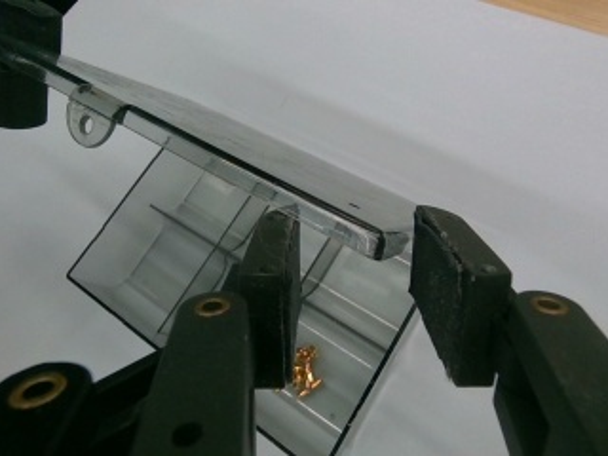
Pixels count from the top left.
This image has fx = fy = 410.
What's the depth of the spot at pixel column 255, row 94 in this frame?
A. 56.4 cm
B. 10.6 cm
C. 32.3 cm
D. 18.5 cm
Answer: C
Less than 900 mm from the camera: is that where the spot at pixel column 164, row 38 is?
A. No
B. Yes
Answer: B
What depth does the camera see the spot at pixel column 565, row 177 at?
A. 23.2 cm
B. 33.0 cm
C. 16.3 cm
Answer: A
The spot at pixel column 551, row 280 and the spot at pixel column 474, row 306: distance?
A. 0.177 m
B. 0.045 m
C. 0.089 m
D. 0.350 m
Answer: A
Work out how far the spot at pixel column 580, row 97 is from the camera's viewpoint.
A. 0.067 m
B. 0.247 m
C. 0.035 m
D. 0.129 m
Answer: B
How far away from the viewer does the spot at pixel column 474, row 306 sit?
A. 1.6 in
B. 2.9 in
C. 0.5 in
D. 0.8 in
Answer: B
